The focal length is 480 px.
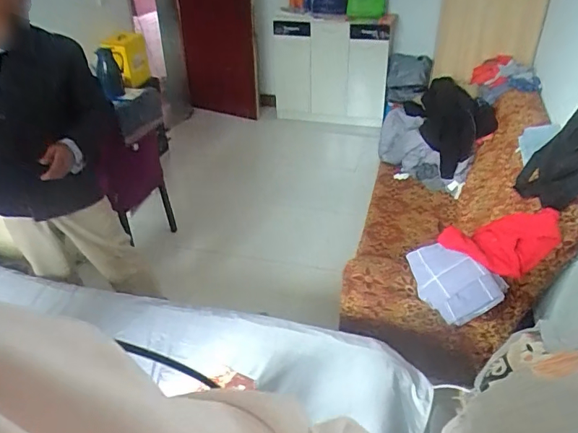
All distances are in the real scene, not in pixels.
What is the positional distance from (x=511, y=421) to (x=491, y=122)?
1.68 m

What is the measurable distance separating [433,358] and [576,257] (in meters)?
0.55

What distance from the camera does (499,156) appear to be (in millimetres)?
2005

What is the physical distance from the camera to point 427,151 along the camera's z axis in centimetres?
226.0

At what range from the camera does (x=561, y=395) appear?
0.70 meters

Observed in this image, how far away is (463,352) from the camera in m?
1.53

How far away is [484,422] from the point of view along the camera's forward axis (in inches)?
29.65

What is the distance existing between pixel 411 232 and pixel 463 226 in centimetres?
21.1

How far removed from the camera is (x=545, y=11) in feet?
6.95

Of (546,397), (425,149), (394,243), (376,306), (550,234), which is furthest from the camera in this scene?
(425,149)

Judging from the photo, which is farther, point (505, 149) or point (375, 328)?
point (505, 149)

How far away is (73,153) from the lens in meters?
1.52

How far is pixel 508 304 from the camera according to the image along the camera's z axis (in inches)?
55.26

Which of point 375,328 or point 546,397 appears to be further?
point 375,328

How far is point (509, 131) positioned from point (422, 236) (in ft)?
1.97

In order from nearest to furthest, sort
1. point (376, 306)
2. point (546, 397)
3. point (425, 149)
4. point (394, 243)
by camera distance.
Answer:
point (546, 397) → point (376, 306) → point (394, 243) → point (425, 149)

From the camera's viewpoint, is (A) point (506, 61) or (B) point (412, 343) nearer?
(B) point (412, 343)

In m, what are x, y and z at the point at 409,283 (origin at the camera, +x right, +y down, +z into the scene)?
(0.366, 0.203, 1.439)

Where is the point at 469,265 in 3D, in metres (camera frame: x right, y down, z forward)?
(0.530, 0.144, 1.387)

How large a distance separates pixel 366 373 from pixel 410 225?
2.941 ft

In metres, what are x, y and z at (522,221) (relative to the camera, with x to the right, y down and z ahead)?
(0.725, 0.017, 1.456)

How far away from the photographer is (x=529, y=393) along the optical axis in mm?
746

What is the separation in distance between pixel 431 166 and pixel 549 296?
92.5 centimetres
